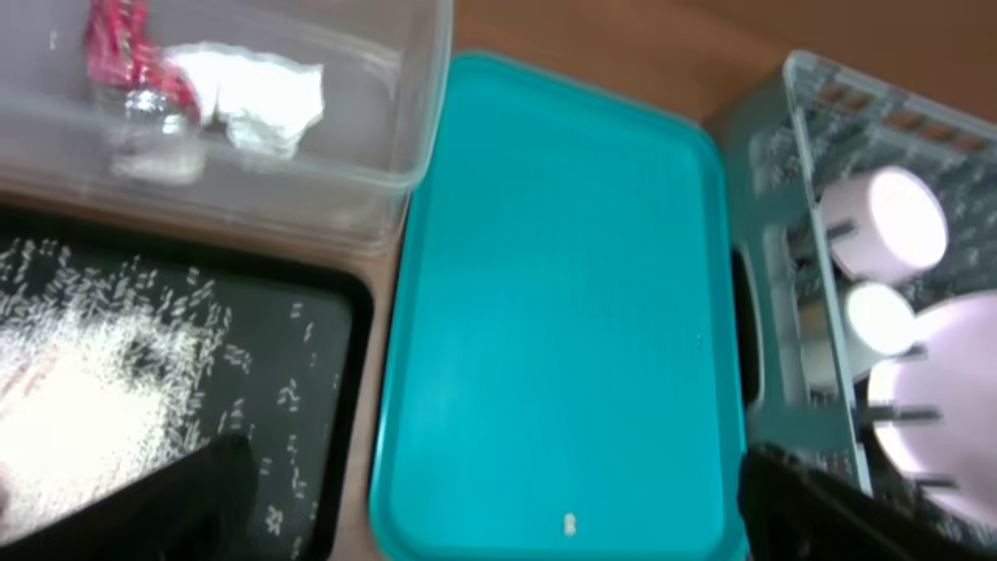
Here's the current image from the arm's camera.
the black tray at x=282, y=296 distance along gripper axis ... 23.1 centimetres.
the black tray at x=282, y=296 lateral position vs fingertips ... Left: 14.6 centimetres.
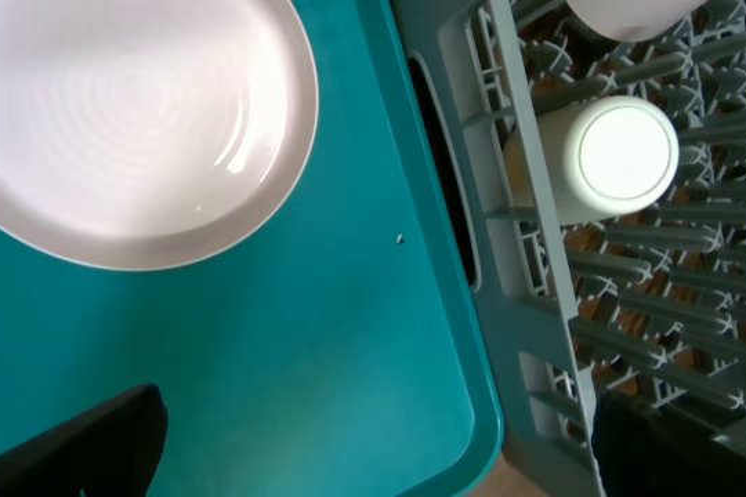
the white plate at x=129, y=105 distance along gripper axis ... 18.0 centimetres.
the white plate at x=129, y=105 lateral position vs fingertips ... Left: 13.6 centimetres.
